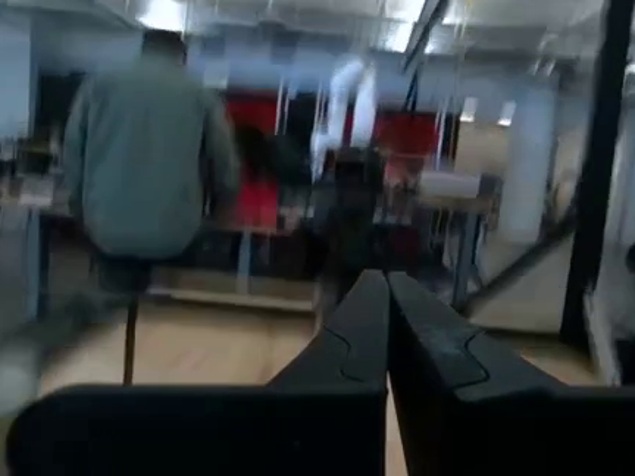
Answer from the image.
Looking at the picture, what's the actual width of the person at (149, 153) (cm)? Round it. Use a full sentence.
The physical width of the person at (149, 153) comes out to 72 centimetres.

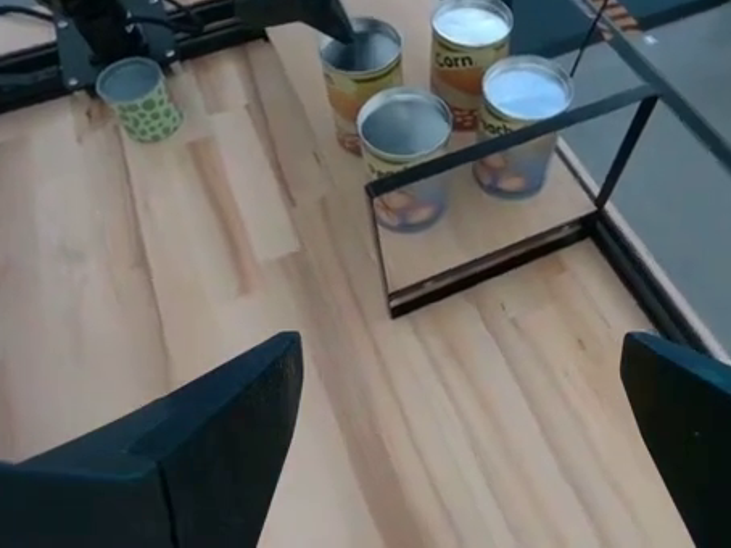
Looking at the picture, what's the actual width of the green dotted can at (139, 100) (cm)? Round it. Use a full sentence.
The physical width of the green dotted can at (139, 100) comes out to 5 centimetres.

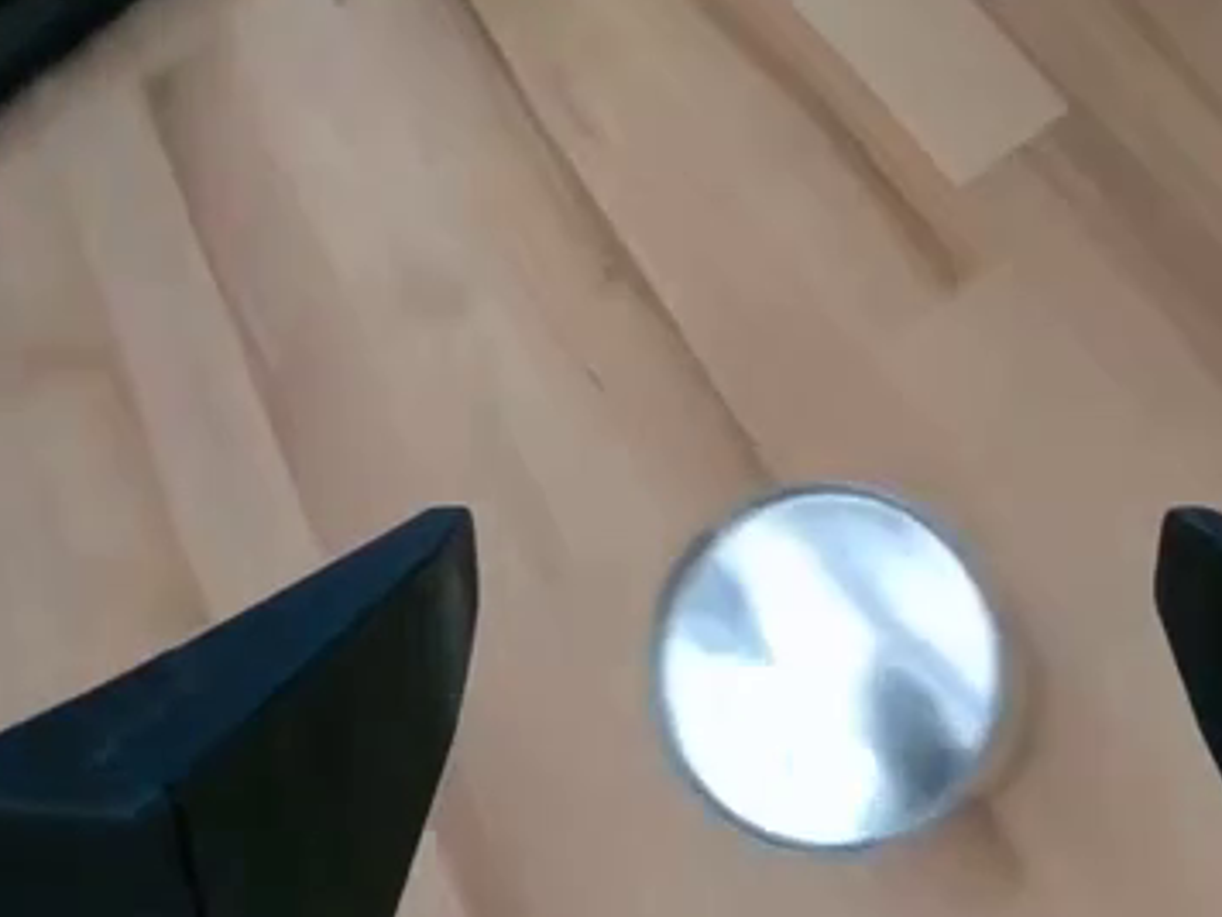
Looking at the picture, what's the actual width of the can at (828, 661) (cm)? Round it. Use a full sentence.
The physical width of the can at (828, 661) comes out to 6 centimetres.

